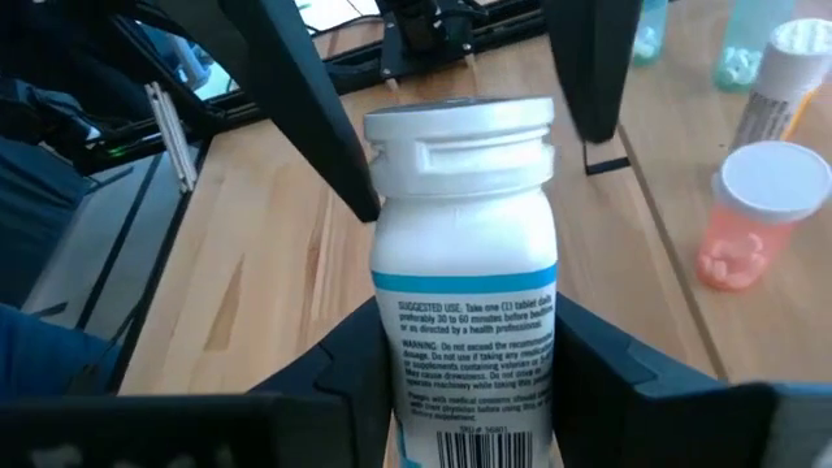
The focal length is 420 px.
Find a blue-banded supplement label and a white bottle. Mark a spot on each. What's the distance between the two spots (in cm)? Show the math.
Blue-banded supplement label: at (469, 324), depth ~ 7.6 cm
White bottle: at (463, 261), depth ~ 7.3 cm
Offset in the image plane ~ 1.1 cm
Depth offset = 7.6 - 7.3 = 0.3 cm
Distance = sqrt(offset in the image plane**2 + depth offset**2) = sqrt(1.1**2 + 0.3**2) = 1.1 cm
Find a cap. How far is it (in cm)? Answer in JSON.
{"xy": [772, 180], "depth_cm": 12.2}
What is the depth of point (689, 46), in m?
0.237
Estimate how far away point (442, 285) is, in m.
0.075
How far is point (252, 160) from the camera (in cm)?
57.8
